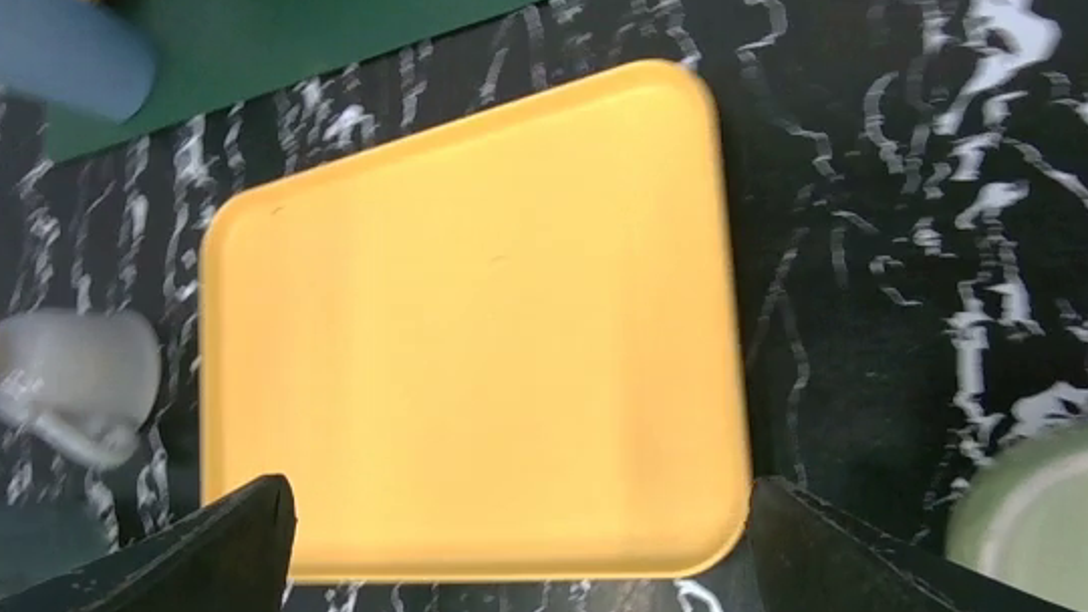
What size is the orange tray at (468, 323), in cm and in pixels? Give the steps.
Physical size ≈ 22.3 cm
Opposite edges: (445, 124), (485, 578)
Size in the image = √((485 − 445)² + (578 − 124)²) = 456 px
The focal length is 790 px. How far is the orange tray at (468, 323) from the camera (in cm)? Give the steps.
Depth = focal length × physical size / size in the image = 790 × 22.3 / 456 = 38.6 cm
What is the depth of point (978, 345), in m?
0.28
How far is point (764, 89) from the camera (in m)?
0.33
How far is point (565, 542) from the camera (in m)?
0.35
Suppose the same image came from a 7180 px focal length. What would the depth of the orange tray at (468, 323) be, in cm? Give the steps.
Depth = focal length × physical size / size in the image = 7180 × 22.3 / 456 = 351.1 cm
